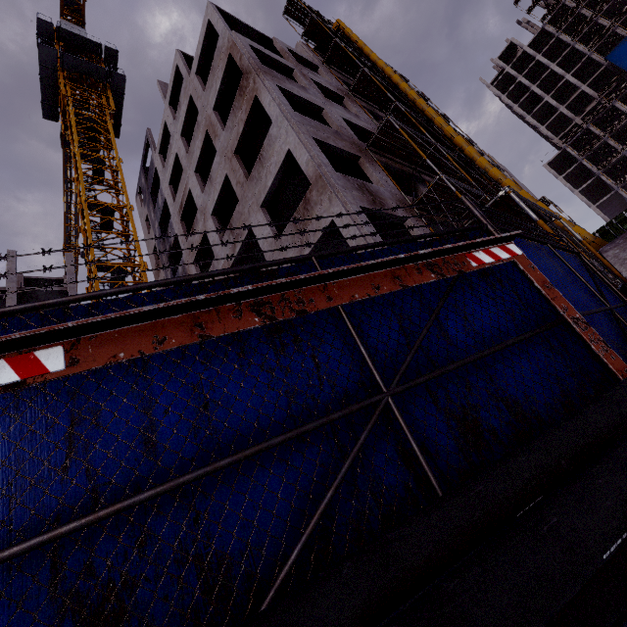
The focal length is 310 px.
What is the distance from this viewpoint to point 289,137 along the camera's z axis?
12.1 metres

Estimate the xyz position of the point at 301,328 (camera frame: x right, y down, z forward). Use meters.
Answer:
(-0.08, 0.10, 2.05)

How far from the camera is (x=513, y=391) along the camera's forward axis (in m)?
2.21

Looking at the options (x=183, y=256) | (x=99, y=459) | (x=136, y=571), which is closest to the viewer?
(x=136, y=571)

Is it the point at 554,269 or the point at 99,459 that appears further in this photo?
the point at 554,269

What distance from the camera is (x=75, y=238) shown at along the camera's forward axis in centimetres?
5047

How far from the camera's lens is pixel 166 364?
5.76ft

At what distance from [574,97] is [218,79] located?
7525cm

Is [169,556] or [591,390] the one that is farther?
[591,390]

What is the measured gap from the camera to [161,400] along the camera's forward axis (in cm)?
165

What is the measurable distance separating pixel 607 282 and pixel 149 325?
7.03 meters

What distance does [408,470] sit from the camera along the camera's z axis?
5.74ft

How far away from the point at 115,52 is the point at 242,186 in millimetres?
26187

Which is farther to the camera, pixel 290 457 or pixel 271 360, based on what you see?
pixel 271 360

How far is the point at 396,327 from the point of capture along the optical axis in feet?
7.45

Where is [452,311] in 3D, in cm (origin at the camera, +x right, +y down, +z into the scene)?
(110, -2, 249)

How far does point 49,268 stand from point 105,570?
157 centimetres

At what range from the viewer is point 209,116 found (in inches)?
700

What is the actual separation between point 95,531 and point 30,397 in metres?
0.71

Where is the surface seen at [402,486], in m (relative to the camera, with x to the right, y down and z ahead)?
(0.48, 0.94, 1.70)

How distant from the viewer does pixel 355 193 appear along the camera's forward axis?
36.1 ft

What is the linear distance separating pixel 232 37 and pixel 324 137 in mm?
7942

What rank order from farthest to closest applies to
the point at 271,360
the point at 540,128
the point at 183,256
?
1. the point at 540,128
2. the point at 183,256
3. the point at 271,360
